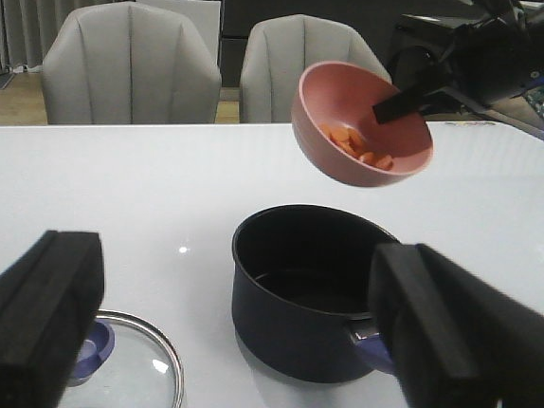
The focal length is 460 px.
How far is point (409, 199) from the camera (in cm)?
74.2
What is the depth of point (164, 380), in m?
0.399
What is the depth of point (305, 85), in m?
0.432
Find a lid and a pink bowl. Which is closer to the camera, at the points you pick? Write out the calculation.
Lid: at (140, 374), depth ~ 40.3 cm
Pink bowl: at (338, 92), depth ~ 46.1 cm
Comparison: 40.3 < 46.1
Answer: lid
